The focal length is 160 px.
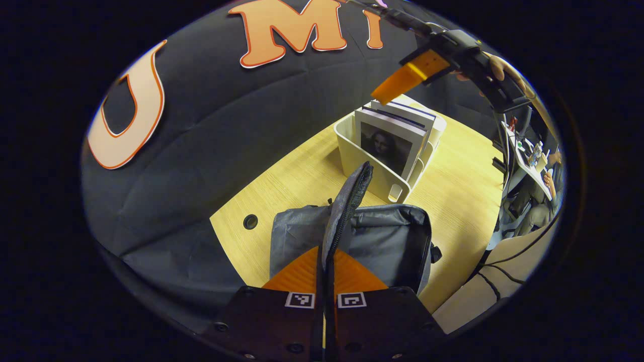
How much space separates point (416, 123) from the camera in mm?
303

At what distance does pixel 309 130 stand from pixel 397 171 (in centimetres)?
38.5

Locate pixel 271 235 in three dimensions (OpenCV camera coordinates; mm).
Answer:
(-137, 156, 406)

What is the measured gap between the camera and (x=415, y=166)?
36.1 centimetres

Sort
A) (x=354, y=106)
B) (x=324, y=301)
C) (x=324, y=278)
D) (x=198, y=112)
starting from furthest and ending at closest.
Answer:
(x=354, y=106) → (x=198, y=112) → (x=324, y=278) → (x=324, y=301)

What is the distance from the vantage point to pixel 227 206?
20.89 inches

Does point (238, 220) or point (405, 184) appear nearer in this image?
point (405, 184)

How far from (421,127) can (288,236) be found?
1.377 ft

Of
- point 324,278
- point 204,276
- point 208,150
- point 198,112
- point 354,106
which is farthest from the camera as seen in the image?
point 354,106

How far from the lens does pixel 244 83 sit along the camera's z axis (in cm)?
28.6

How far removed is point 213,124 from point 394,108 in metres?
0.450

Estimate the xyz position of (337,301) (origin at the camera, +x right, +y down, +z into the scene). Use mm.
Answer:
(8, 70, 63)

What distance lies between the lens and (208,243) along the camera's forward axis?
50.3 centimetres

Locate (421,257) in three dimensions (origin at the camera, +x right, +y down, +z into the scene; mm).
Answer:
(236, 194, 290)

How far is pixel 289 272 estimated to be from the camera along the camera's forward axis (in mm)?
96

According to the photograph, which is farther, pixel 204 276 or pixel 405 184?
pixel 204 276

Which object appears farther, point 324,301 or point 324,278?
point 324,278

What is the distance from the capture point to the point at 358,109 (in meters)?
0.344

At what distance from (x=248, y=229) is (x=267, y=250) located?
10.6 cm

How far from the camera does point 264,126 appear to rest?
437mm

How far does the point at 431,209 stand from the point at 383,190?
178 millimetres

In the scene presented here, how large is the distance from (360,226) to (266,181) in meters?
0.377

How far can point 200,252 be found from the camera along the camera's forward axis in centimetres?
48.1
